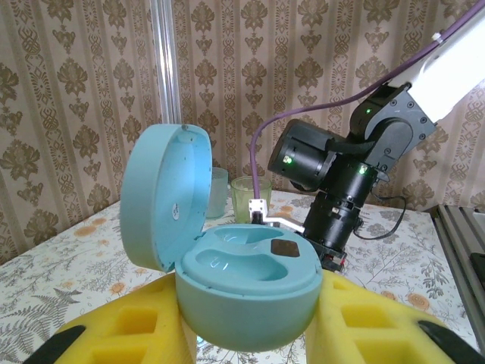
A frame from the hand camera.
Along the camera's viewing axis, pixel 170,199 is 0.089 m out.
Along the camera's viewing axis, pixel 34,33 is 0.520 m out.
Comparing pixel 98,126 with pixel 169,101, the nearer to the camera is pixel 98,126.
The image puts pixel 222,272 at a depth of 0.074 m.
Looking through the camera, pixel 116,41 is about 0.681 m away.
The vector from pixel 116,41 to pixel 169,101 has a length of 0.213 m.
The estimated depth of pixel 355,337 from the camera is 0.060 m.
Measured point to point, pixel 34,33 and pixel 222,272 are 0.646 m apart.
